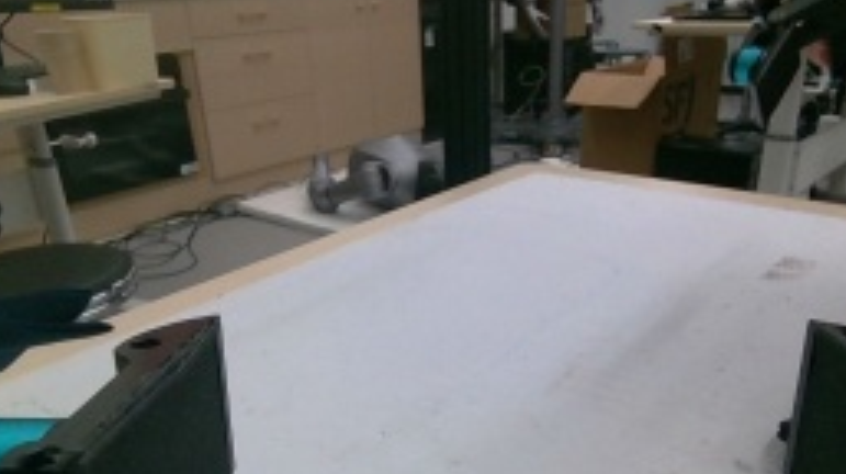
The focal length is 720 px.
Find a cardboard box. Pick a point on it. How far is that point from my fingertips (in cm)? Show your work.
Where the fingertips would meet: at (498, 369), depth ≈ 11.4 cm
Cardboard box: at (620, 93), depth ≈ 226.1 cm
Ahead = object depth - fingertip depth = 226.1 - 11.4 = 214.7 cm
Right of the fingertips ≈ 56.8 cm
Down from the fingertips ≈ -73.1 cm
Total distance = √(ahead² + right² + down²) = √(214.7² + 56.8² + (-73.1)²) = 233.8 cm
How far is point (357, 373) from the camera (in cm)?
38.2
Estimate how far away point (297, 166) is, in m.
3.21
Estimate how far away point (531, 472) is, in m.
0.30
